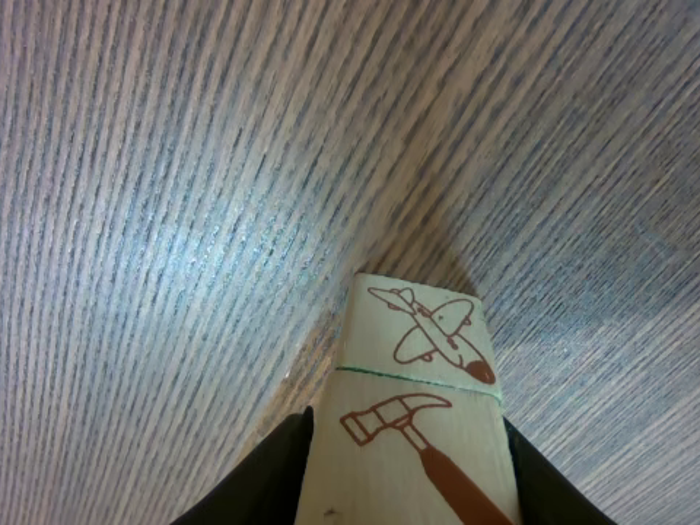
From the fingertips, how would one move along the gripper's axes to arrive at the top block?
0.4 cm right, 2.2 cm up and 0.4 cm forward from the fingertips.

